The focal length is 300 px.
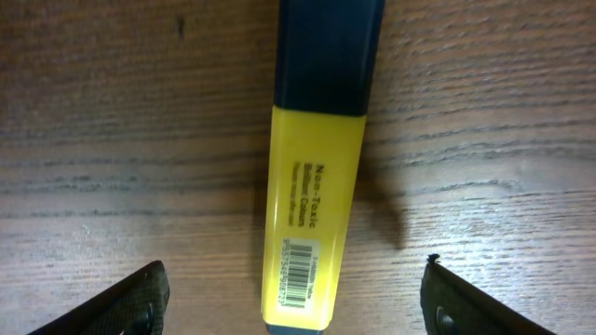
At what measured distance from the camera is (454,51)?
0.086m

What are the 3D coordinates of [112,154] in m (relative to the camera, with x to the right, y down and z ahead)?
(-0.064, -0.004, 0.104)

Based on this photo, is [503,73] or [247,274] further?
[247,274]

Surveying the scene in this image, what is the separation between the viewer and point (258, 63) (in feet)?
0.297

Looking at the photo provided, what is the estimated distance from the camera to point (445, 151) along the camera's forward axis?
0.312 feet

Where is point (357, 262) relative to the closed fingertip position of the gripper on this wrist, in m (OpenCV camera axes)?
(0.023, 0.001, 0.016)

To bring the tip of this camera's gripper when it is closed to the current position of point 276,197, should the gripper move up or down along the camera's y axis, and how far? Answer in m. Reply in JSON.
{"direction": "up", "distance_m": 0.026}

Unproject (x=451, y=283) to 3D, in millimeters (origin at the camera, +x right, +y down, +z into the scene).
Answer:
(41, 31, 78)

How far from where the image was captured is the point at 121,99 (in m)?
0.097

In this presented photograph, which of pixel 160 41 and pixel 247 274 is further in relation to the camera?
pixel 247 274

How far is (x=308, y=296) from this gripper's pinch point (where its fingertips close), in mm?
10

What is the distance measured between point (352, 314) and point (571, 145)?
0.094 metres

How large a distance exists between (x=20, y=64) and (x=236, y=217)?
85 millimetres

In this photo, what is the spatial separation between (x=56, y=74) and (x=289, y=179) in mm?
83

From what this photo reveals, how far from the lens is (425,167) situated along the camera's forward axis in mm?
97

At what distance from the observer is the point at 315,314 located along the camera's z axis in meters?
0.101

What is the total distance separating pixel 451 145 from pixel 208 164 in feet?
0.260

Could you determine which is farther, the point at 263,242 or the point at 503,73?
the point at 263,242

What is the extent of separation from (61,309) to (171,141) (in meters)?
0.098

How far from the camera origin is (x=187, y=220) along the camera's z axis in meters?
0.111

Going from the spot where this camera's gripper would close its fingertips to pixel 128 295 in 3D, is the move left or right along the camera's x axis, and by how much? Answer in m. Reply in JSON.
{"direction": "left", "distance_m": 0.041}

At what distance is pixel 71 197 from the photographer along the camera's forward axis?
11.1 centimetres

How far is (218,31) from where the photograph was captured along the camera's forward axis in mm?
89

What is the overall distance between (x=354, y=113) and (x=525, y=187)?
6.6 cm

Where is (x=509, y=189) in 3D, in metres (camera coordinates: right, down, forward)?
(0.070, 0.007, 0.098)
